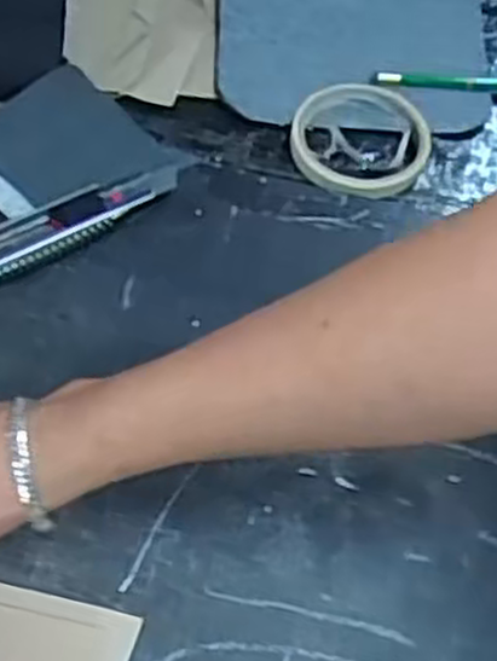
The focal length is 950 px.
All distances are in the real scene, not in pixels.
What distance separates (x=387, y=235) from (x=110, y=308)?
17.7 centimetres

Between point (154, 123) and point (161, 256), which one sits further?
point (154, 123)

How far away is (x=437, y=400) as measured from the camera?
1.187ft

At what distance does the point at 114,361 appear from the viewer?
0.526m

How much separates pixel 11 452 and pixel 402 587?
0.207 meters

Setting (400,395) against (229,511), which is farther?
(229,511)

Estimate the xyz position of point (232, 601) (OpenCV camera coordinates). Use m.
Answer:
(-0.007, 0.132, 0.454)

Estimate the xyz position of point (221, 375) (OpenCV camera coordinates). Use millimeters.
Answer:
(-11, 18, 375)

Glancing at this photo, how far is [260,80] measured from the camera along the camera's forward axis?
67.0 centimetres

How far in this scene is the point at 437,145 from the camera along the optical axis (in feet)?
2.166

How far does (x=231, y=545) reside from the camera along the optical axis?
0.470 meters

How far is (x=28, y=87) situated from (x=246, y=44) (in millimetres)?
156

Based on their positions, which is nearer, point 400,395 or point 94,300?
point 400,395

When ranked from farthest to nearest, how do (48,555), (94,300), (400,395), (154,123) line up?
(154,123) → (94,300) → (48,555) → (400,395)

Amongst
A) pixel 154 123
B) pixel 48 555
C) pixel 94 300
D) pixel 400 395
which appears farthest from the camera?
pixel 154 123

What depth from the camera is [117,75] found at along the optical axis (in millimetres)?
658

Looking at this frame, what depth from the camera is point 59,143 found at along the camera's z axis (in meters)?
0.603

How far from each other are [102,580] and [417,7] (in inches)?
19.57

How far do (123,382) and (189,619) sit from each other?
134 millimetres

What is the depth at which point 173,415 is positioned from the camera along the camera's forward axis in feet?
1.239

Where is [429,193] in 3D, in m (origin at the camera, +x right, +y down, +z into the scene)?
(0.116, -0.086, 0.634)

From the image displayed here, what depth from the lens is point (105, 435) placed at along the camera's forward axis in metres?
0.378
